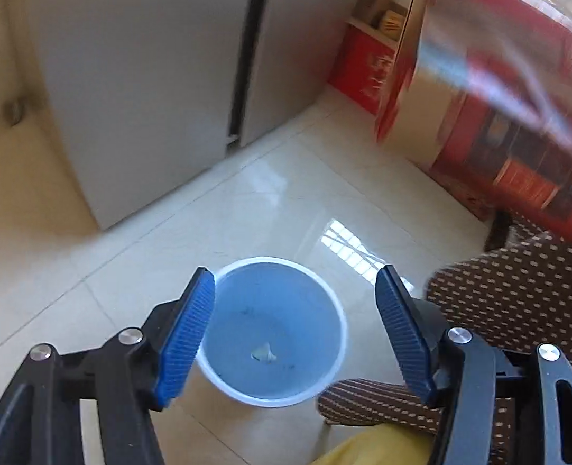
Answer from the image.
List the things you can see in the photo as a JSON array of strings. ["gripper fingers with blue pads", "round blue basin", "small pale scrap", "shiny tiled floor", "large grey appliance", "red and brown boxes", "brown dotted fabric", "yellow object"]
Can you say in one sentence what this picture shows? A two-fingered gripper with blue pads is held above a round blue basin with a small pale scrap in it, on a shiny tiled floor near a large grey appliance, with red boxes and brown dotted fabric to the right.
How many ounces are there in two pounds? There are 32 ounces in two pounds.
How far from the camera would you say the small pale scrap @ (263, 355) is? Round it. 0.68 m
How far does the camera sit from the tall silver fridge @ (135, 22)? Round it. 0.38 m
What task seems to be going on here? The gripper seems to be either picking up a small scrap from a basin or dropping it in.
